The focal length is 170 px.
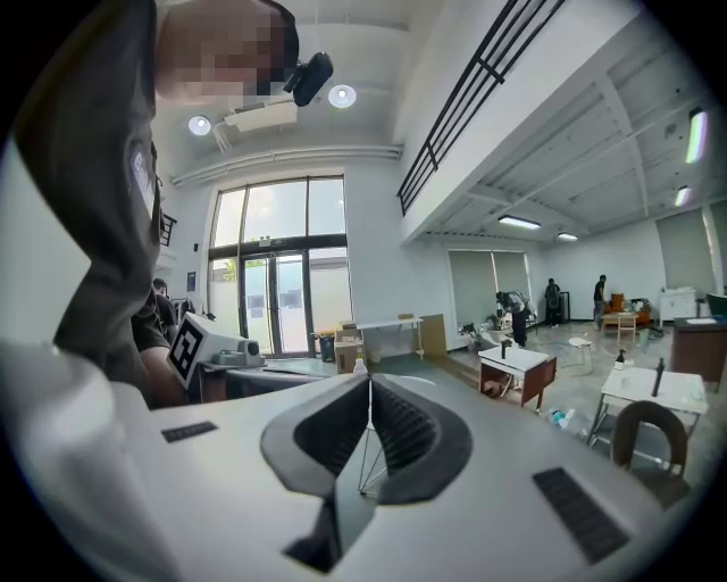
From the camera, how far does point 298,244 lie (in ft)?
11.811

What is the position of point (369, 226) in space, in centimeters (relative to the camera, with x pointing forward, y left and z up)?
(365.0, -1.7, 139.4)

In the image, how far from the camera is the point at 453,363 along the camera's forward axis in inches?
113.17

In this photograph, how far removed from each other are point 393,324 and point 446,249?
2.337 meters

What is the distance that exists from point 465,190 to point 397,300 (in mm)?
2413

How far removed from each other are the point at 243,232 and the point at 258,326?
2.278 metres

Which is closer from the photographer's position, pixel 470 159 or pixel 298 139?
pixel 470 159

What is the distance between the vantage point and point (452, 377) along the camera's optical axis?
2.099 metres

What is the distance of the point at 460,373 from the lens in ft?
7.555

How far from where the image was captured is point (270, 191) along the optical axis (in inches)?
144.34

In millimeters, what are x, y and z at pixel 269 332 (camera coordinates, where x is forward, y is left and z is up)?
(3411, 2181, -936)

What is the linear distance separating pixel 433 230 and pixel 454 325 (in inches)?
89.16

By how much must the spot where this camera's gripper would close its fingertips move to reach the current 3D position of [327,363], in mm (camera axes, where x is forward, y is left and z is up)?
(3027, 794, -1370)

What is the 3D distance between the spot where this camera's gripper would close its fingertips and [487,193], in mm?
2776

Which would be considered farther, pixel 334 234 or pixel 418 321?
pixel 334 234

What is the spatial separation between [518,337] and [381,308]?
10.711ft

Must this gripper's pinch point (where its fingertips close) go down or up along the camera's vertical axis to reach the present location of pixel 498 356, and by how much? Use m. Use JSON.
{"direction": "down", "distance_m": 0.612}

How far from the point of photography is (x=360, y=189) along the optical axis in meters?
3.699

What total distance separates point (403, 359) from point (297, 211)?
401.0 centimetres

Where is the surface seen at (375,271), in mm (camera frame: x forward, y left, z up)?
(3578, -136, 396)

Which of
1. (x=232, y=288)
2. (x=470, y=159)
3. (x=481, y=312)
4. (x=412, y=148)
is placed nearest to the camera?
(x=470, y=159)

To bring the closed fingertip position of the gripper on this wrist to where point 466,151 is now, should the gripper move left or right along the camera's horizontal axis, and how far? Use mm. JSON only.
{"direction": "right", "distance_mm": 1016}

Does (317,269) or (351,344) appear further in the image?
(317,269)

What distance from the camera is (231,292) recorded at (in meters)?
3.341

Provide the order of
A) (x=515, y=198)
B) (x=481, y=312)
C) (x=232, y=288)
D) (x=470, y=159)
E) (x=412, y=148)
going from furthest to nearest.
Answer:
(x=481, y=312) → (x=232, y=288) → (x=412, y=148) → (x=515, y=198) → (x=470, y=159)

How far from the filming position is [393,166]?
3870 mm

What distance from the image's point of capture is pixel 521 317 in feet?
10.299
